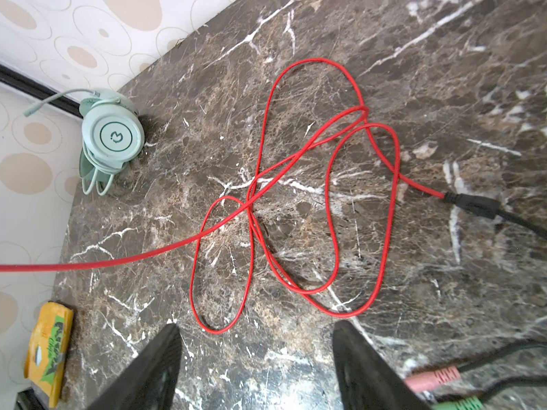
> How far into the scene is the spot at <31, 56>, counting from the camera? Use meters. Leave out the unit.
0.505
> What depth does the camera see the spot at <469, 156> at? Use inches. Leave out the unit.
7.1
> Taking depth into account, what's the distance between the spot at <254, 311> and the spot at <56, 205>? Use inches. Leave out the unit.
28.6
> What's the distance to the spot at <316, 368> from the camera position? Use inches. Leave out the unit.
8.0
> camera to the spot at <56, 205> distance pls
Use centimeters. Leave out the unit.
62.2
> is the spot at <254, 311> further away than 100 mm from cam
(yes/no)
yes
